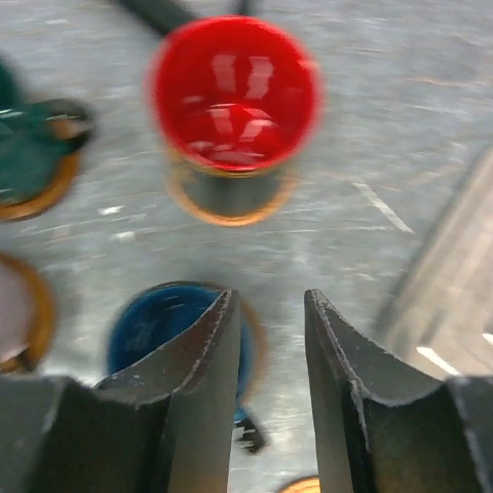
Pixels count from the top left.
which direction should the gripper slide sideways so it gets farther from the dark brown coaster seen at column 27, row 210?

right

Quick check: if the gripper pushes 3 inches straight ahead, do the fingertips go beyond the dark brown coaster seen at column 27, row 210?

no

